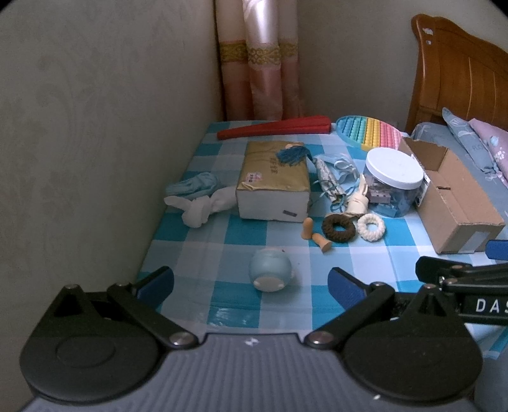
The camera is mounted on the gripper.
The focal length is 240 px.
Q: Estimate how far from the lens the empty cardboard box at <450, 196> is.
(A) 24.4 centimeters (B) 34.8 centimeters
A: (B)
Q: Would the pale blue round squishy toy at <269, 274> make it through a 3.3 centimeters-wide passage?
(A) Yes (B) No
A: (B)
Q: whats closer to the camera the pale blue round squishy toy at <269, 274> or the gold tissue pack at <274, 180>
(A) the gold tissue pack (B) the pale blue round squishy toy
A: (B)
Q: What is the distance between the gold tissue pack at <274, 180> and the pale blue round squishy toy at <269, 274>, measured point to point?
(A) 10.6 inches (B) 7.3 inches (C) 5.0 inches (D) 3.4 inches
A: (C)
